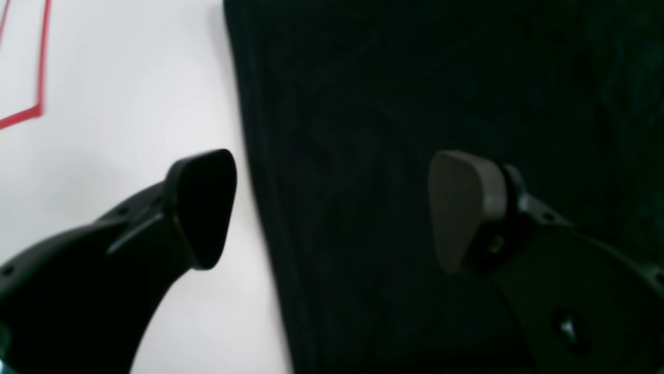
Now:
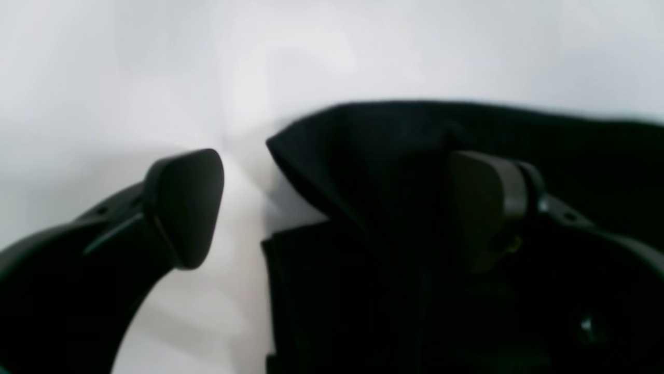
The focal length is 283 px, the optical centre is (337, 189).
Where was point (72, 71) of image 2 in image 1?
[145, 174]
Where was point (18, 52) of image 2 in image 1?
[104, 161]
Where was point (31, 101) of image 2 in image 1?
[115, 195]
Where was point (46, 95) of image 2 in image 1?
[126, 191]
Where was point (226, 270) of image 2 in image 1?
[260, 305]
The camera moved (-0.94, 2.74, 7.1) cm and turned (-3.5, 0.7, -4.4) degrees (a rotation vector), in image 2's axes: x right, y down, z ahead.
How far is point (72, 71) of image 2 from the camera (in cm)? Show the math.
Same point in image 1: (145, 174)
Lens distortion: small
Without the rotation = (145, 174) rotated by (3.5, -0.7, 4.4) degrees = (141, 141)
Shift in y = 141 - 71 = 70 px
Pixels from centre = 141 - 189 = -48 px
Depth = (focal length · move down - pixels from centre · move ahead) / shift = (283 · 2.74 - (-48) · 7.1) / 70 = (775.42 - (-340.8)) / 70 = 1116.22 / 70 = 15.9 cm
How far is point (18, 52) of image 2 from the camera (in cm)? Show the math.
Same point in image 1: (104, 161)
Lens distortion: too large to triangulate
Depth by eye ≈ 16.2 cm
